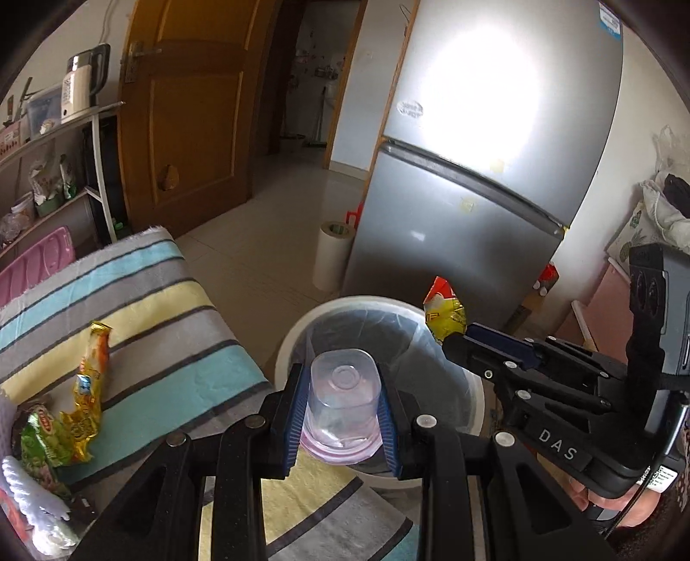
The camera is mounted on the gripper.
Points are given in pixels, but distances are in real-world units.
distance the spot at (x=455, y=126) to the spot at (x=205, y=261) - 105 cm
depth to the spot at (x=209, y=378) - 18 cm
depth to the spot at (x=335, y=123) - 201 cm
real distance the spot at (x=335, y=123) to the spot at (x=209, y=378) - 248 cm
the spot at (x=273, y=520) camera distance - 12 cm
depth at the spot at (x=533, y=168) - 39 cm
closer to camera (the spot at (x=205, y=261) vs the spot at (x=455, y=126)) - the spot at (x=455, y=126)
